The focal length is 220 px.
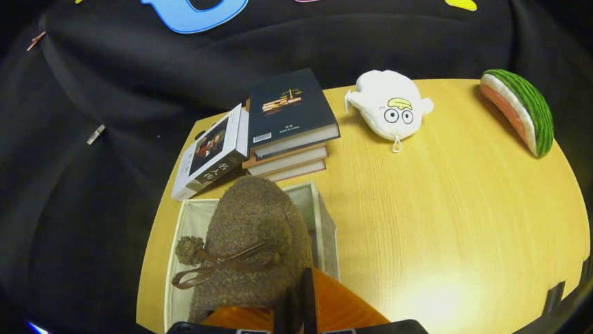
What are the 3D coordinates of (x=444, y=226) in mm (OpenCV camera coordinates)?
(257, 113, 318)

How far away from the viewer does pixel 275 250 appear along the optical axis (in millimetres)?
126

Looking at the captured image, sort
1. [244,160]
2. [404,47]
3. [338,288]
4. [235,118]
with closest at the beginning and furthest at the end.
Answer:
[338,288] < [244,160] < [235,118] < [404,47]

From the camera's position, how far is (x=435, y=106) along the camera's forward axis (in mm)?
503

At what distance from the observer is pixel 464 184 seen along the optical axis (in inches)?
13.77

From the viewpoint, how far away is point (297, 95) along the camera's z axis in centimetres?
47.6

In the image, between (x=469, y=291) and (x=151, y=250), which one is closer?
(x=469, y=291)

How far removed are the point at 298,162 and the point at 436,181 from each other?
10.98 inches

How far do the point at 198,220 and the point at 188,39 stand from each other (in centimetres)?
63.2

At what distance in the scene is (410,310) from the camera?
0.805 ft

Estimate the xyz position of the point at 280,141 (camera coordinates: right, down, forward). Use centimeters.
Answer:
(-2.9, -5.3, 39.8)

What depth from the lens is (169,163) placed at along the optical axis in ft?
2.990

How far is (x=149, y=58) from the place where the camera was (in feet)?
1.791

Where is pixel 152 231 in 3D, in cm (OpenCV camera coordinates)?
(-40.4, 19.9, 51.2)

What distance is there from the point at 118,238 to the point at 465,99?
52.22 inches

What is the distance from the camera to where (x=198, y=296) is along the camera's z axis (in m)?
0.101

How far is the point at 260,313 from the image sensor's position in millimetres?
84

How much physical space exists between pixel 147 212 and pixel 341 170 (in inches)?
33.73

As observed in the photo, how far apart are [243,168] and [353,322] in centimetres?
38.9

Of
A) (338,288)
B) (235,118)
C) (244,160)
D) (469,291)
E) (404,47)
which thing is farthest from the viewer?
(404,47)

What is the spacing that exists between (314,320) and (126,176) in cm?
101.0

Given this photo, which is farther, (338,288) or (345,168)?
(345,168)

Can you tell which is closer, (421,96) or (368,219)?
(368,219)
